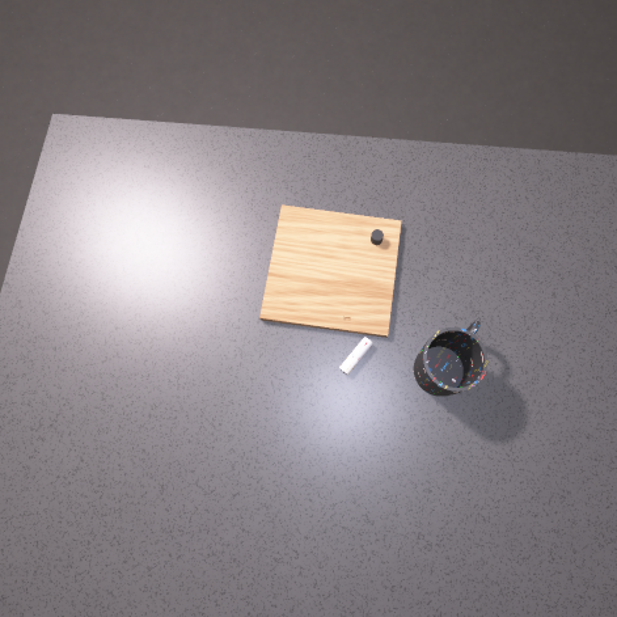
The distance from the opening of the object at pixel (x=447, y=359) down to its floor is 0.107 m.
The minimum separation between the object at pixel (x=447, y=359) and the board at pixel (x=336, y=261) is 0.056 m.
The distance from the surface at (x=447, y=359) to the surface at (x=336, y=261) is 0.244 m.
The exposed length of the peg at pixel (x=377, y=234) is 0.020 m.
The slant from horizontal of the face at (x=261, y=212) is 0°.
